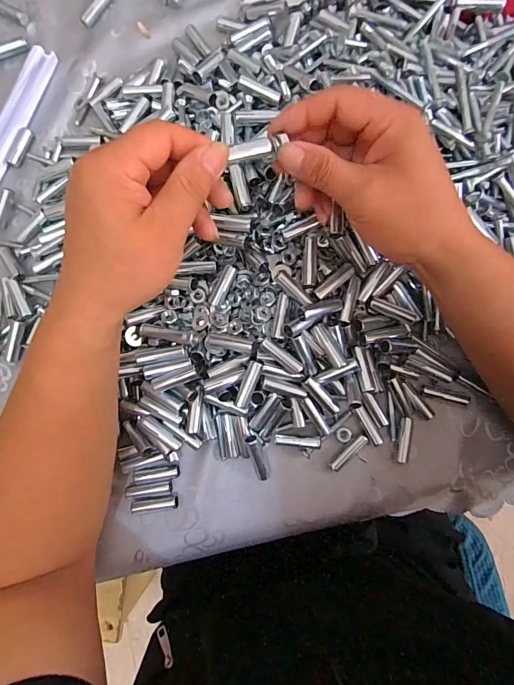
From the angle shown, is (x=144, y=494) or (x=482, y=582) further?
(x=482, y=582)

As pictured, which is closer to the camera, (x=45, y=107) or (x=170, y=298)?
(x=170, y=298)

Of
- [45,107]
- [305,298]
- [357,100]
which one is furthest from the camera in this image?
[45,107]

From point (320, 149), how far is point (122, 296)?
15.1 cm

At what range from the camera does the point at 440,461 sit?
1.098 ft

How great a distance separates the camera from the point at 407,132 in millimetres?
223

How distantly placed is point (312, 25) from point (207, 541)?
0.497 metres

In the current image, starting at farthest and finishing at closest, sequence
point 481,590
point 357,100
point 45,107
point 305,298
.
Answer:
point 481,590, point 45,107, point 305,298, point 357,100

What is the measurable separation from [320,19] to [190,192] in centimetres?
29.3

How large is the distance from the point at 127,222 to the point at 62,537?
0.700ft

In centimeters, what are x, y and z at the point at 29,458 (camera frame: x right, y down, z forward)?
(-14.0, 7.1, 24.2)

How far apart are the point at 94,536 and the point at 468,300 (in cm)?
32.6

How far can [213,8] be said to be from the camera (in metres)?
0.397

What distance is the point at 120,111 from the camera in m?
0.373

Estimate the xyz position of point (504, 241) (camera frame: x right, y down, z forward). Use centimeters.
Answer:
(21.2, -8.6, 32.9)

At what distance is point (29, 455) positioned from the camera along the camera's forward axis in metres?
0.241

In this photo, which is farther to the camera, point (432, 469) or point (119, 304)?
point (432, 469)

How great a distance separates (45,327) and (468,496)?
0.357m

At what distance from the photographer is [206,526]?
34.0 centimetres

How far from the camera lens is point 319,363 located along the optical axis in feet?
1.110

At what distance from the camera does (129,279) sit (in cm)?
22.3

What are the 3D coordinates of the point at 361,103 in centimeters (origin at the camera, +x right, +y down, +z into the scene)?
(6.1, -14.0, 22.6)

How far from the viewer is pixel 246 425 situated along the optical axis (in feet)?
1.105
